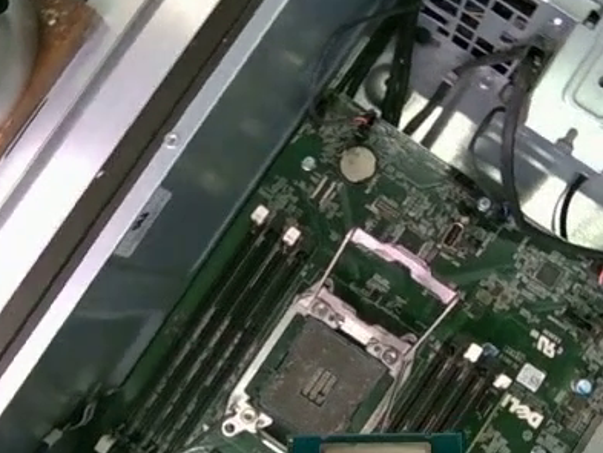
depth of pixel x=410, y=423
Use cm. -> about 32.2 cm
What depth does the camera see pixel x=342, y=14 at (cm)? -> about 30.4 cm
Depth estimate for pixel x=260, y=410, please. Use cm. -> about 32.8 cm
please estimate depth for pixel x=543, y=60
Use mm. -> about 282 mm
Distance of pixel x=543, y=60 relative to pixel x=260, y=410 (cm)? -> about 22.9 cm
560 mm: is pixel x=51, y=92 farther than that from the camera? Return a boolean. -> false
